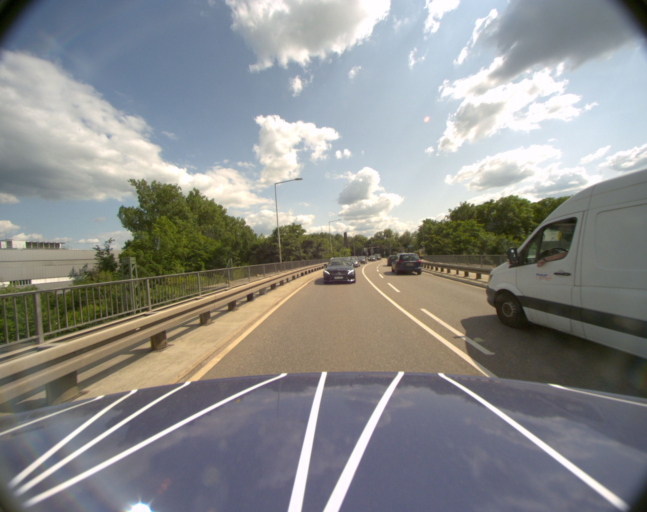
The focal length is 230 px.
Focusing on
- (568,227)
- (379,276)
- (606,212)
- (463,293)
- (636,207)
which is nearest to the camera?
(636,207)

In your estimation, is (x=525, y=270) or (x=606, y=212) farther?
(x=525, y=270)

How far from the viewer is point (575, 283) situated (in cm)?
330

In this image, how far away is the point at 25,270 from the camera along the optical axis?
66.2 meters

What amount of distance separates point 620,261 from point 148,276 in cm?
4810

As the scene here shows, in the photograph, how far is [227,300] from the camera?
5.42 m

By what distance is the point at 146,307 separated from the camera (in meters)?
6.70

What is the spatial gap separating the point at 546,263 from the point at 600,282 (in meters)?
0.97

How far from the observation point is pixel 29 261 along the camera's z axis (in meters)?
67.0

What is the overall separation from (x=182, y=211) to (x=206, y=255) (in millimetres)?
23368

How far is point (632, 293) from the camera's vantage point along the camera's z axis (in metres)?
2.66

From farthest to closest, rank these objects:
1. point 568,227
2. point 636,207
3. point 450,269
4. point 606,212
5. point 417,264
point 417,264, point 450,269, point 568,227, point 606,212, point 636,207

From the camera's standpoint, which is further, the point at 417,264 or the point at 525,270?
the point at 417,264

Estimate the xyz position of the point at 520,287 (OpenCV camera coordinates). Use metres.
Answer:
(3.69, 0.55, 4.29)

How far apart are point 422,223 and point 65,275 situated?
382 feet

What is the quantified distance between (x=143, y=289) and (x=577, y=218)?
32.0 feet

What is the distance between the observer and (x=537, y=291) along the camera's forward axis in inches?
154

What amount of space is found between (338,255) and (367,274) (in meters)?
36.8

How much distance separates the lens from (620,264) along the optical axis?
2779mm

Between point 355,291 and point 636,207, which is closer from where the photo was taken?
point 636,207

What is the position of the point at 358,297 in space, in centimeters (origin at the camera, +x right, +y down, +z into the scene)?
(136, 156, 919)

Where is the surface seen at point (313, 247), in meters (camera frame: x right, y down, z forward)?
(-2.28, -2.21, 45.57)

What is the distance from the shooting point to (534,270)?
391cm
